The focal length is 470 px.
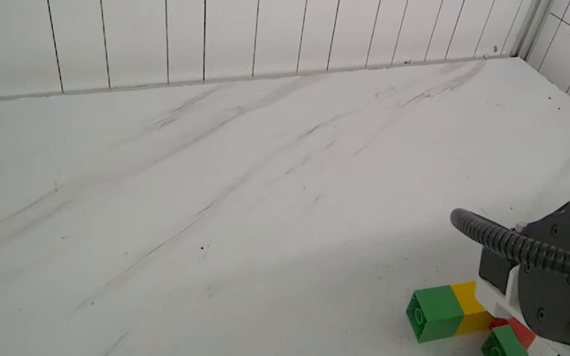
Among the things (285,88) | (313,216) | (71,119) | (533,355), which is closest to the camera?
(533,355)

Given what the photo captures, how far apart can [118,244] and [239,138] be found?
0.626ft

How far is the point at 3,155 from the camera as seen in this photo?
52.8 cm

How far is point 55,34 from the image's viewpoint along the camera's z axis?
58.4 centimetres

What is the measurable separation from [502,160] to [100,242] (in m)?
0.51

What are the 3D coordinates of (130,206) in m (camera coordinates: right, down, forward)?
(-0.150, 0.024, 0.502)

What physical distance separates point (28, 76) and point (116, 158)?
16.7 centimetres

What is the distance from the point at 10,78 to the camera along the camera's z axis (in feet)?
1.97

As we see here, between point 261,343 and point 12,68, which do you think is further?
point 12,68

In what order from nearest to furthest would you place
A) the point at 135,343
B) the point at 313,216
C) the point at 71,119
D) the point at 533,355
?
the point at 135,343 → the point at 533,355 → the point at 313,216 → the point at 71,119

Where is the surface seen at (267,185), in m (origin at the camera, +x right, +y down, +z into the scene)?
(-0.015, 0.006, 0.545)

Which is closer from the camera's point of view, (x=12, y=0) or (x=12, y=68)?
(x=12, y=0)

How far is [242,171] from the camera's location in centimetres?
55.8

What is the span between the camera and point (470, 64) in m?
0.84

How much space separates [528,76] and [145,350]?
776mm

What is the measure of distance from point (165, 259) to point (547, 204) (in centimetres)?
46.7

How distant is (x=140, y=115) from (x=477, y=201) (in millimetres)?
429

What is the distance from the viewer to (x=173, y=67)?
25.95 inches

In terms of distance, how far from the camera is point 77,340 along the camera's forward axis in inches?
15.92

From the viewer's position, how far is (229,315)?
43.2cm

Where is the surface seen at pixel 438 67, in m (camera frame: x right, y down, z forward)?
(0.278, -0.185, 0.806)

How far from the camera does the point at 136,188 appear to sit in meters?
0.52

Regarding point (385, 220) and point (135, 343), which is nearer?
point (135, 343)
